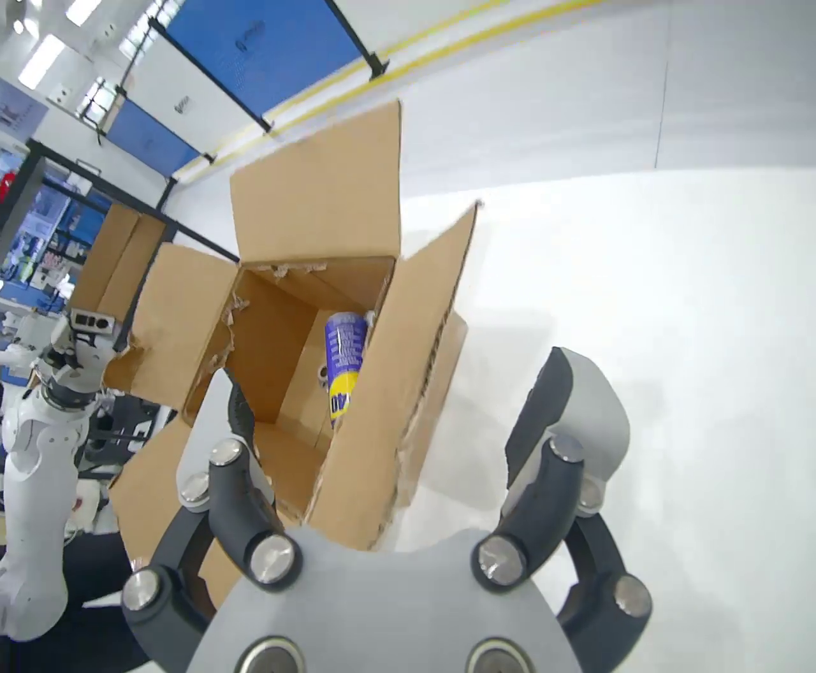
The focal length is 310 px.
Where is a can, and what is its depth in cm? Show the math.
Location: (345, 364)
Opposite edges: (331, 419), (349, 311)
Apparent size = √((349 - 331)² + (419 - 311)²) = 109 px
Real size ≈ 14.7 cm
Depth = focal length · real size / apparent size = 310 · 14.7 / 109 = 41.8 cm
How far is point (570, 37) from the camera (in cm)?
129.1
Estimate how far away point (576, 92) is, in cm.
117.3
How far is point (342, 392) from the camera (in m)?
0.388
